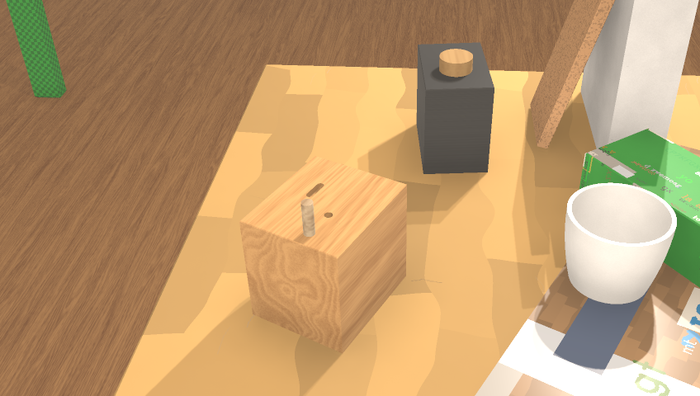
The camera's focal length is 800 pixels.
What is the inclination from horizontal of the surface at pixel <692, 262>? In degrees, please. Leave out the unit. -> 90
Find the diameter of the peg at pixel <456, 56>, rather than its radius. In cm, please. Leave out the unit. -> 2.6
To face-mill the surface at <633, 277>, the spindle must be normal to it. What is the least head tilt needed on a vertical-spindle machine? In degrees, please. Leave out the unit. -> 82
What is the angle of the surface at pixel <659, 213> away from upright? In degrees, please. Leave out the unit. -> 2
